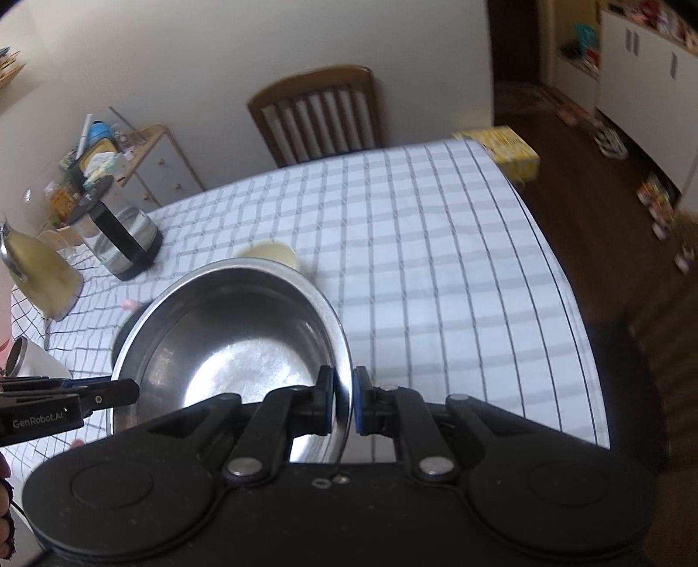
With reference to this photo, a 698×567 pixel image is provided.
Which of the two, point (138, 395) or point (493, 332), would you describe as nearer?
point (138, 395)

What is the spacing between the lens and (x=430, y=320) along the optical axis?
1.159 ft

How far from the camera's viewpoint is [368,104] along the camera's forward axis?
1.00m

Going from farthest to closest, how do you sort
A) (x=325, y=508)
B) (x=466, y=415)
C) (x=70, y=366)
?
(x=70, y=366) → (x=466, y=415) → (x=325, y=508)

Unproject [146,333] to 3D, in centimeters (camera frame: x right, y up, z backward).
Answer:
(-13.1, -2.4, -18.8)

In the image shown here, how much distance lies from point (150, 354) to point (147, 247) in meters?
0.44

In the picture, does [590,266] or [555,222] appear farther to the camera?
[555,222]

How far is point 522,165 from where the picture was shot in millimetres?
993

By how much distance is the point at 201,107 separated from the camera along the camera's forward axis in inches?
39.60

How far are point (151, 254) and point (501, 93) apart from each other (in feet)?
8.86

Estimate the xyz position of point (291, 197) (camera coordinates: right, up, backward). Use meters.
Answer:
(-0.090, 0.173, -0.541)

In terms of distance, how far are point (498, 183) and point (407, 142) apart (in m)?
0.85

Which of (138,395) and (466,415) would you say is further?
(138,395)

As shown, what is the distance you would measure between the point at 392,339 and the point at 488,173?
328mm

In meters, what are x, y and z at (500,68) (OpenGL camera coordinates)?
(1.333, 1.936, -1.993)

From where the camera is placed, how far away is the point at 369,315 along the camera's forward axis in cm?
37.6

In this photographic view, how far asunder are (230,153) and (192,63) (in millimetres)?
433

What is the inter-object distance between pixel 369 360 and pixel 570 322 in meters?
0.24

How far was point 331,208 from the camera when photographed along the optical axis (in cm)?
50.1

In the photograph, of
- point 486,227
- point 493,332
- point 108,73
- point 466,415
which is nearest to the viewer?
point 466,415

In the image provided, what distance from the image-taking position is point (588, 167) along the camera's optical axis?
4.581ft

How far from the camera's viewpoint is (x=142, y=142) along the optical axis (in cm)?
100.7

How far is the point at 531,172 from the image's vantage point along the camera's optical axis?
1018 millimetres
